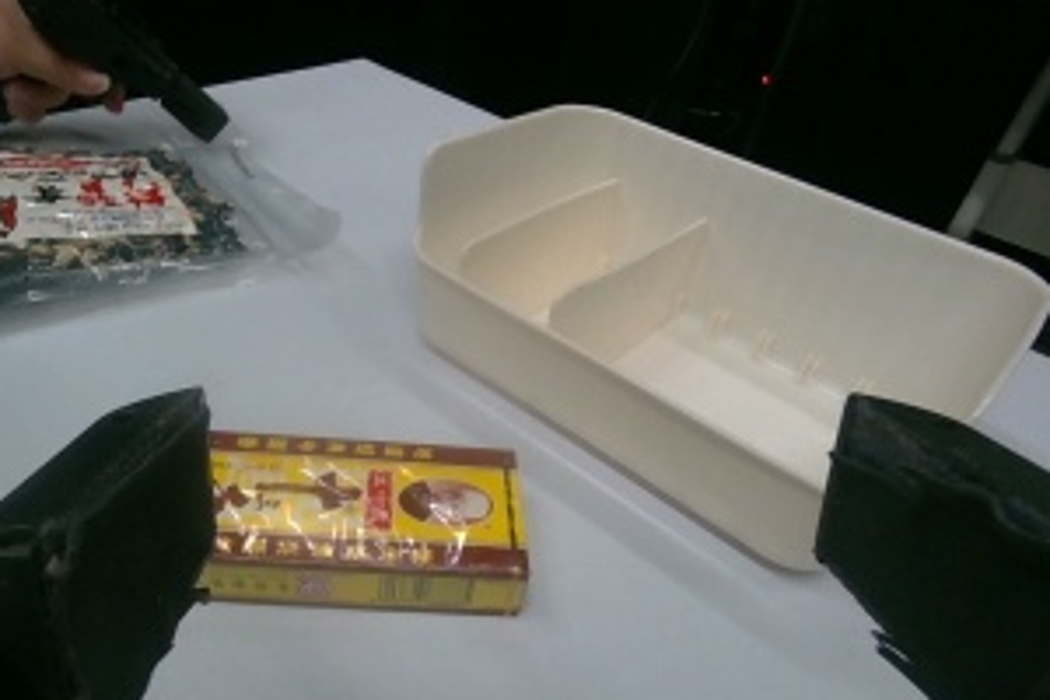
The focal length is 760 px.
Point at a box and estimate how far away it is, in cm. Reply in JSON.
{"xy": [362, 523], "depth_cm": 25.7}
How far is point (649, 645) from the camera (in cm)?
25.7
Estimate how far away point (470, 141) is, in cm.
35.4
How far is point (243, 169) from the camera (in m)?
0.509
